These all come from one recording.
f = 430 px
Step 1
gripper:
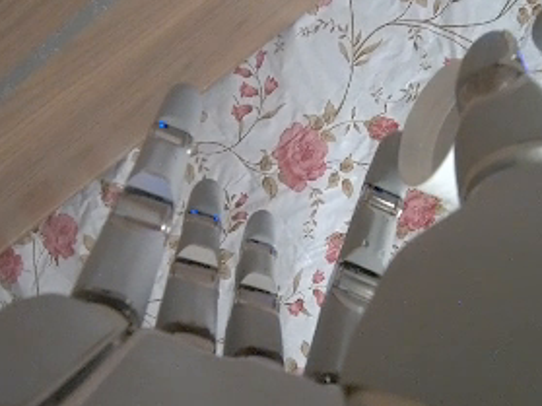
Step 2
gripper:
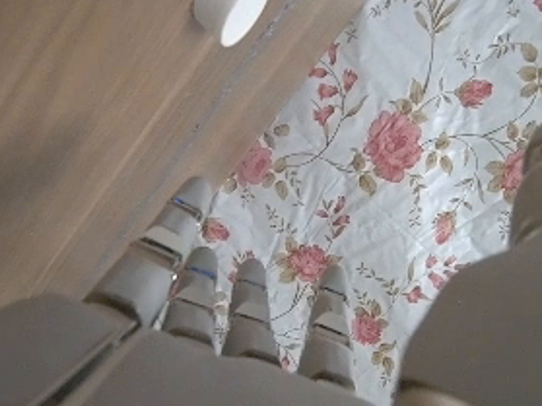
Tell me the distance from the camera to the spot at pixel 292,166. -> Close to 24.1 inches.
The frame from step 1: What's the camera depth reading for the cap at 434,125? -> 5.1 inches.
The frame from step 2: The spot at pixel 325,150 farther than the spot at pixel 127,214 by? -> The gap is 9.8 inches.
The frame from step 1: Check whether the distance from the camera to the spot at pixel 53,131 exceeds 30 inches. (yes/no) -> no
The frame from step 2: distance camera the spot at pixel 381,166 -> 23.3 inches or so.
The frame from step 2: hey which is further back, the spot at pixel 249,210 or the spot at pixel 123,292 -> The spot at pixel 249,210 is further.
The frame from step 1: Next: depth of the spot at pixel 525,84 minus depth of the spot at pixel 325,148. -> -20.7 inches, approximately.
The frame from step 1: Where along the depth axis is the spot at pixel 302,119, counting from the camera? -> 24.5 inches, roughly.
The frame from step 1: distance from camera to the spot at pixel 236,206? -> Approximately 24.9 inches.
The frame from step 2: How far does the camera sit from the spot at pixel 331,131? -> I'd estimate 23.5 inches.
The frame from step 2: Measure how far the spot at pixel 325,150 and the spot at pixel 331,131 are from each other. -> About 1.0 inches, straight-line.
